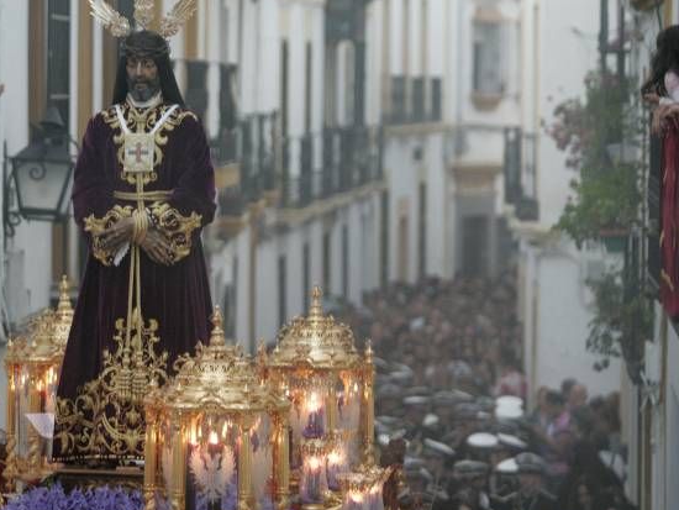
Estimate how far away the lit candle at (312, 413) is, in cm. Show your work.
Opposite edges: (316, 393), (309, 439)
True size ≈ 24.7 cm
Size in pixels = √((316 - 309)² + (439 - 393)²) = 47 px
Focal length ≈ 2680 px
Depth = focal length × true size / size in pixels = 2680 × 24.7 / 47 = 1408.4 cm
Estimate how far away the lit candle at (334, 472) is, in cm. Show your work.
Opposite edges: (337, 450), (334, 490)
True size ≈ 20.4 cm
Size in pixels = √((337 - 334)² + (490 - 450)²) = 40 px
Depth = focal length × true size / size in pixels = 2680 × 20.4 / 40 = 1366.8 cm
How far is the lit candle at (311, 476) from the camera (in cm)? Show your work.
Opposite edges: (313, 455), (313, 502)
True size ≈ 23.5 cm
Size in pixels = 502 - 455 = 47 px
Depth = focal length × true size / size in pixels = 2680 × 23.5 / 47 = 1340.0 cm
